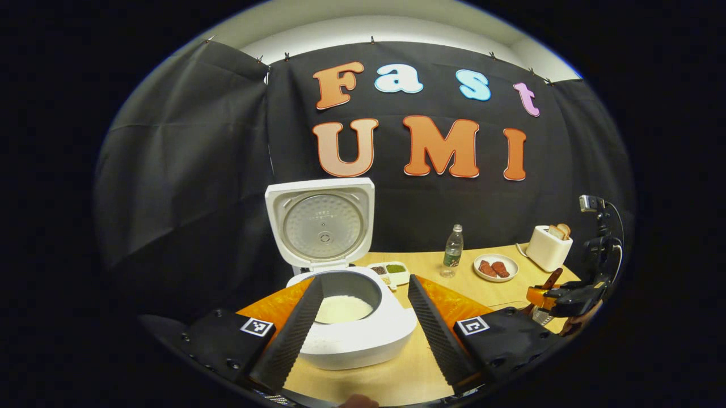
The distance between the lens and the spot at (434, 216) is 82 centimetres.
The camera is separated from the spot at (393, 245) by 91 centimetres.
From where the picture was taken, the spot at (472, 239) is about 80 centimetres away.
Looking through the camera, the spot at (502, 113) is about 56 centimetres away.
The actual distance between the spot at (236, 305) and the spot at (502, 113) is close to 161 centimetres.
The camera's distance to the spot at (422, 182) comes out to 79 centimetres.
From the viewpoint of this photo, the spot at (236, 305) is 55 centimetres away.
Seen from the camera, the spot at (458, 263) lies at a depth of 57 centimetres.
